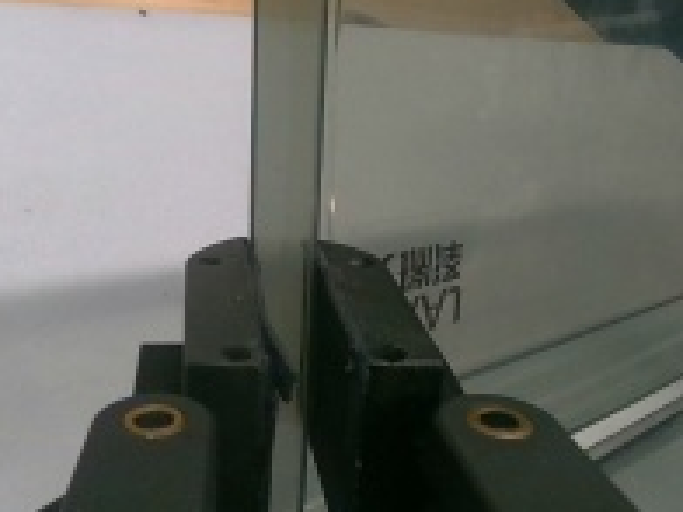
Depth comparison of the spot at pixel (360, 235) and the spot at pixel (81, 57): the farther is the spot at pixel (81, 57).
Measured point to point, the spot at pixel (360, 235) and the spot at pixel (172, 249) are 5.0 cm apart.
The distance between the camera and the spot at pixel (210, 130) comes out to 22.2 cm.
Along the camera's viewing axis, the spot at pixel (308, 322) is 10.7 cm out.
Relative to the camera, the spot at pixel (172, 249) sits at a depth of 18.1 cm.
